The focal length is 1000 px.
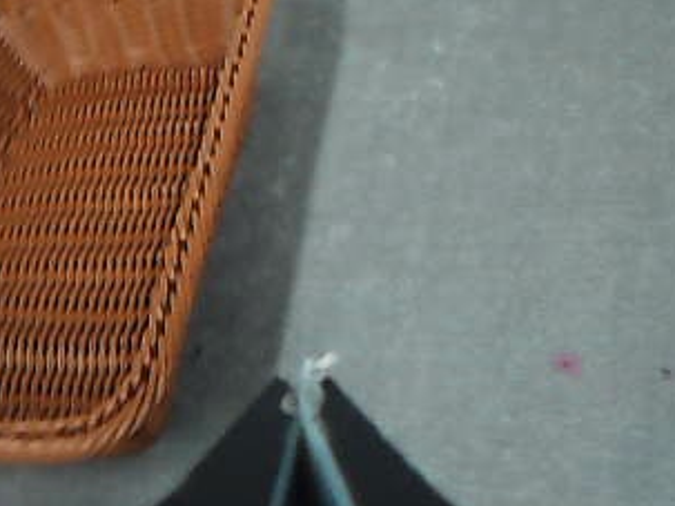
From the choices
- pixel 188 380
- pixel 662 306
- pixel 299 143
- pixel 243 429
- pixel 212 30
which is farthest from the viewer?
pixel 212 30

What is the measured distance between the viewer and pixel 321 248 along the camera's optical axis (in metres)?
0.460

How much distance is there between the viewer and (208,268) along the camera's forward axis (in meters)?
0.470

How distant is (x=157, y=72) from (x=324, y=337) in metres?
0.210

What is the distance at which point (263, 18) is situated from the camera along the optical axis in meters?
0.480

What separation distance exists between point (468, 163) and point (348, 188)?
0.058 metres

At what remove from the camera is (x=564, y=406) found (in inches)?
15.20

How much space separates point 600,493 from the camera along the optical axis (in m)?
0.364

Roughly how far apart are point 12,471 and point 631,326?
0.867ft

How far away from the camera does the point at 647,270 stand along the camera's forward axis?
41.3 cm

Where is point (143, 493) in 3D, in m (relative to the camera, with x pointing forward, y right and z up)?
(0.409, -0.078, -0.097)

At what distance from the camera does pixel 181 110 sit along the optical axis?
0.533m

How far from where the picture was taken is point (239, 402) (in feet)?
1.385

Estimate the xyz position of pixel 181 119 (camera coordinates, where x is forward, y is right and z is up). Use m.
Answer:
(0.528, -0.083, 0.071)

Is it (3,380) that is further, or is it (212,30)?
(212,30)

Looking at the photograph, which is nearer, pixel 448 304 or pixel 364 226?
pixel 448 304

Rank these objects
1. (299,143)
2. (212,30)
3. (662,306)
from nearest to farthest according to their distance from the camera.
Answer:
1. (662,306)
2. (299,143)
3. (212,30)

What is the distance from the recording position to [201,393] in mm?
430

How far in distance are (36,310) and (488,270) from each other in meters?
0.211

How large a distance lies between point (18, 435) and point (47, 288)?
125 mm

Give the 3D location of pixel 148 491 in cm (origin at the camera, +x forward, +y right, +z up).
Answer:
(40.9, -7.6, -9.6)

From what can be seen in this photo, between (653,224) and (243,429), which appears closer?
(243,429)

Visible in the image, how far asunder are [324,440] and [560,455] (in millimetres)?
286
